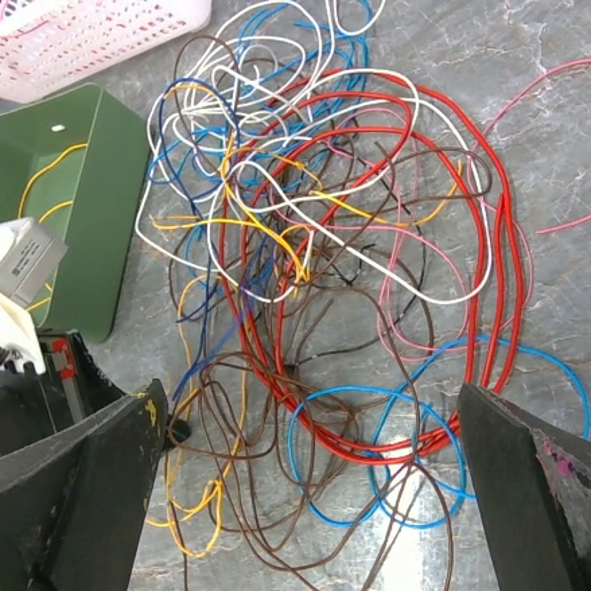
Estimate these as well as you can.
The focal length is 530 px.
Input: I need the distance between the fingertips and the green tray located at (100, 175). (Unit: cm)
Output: I'd put it at 33.9 centimetres.
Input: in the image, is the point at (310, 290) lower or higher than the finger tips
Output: In the image, the point at (310, 290) appears higher than the finger tips.
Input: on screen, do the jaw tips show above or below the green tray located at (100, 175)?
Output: In the shot, the jaw tips are below the green tray located at (100, 175).
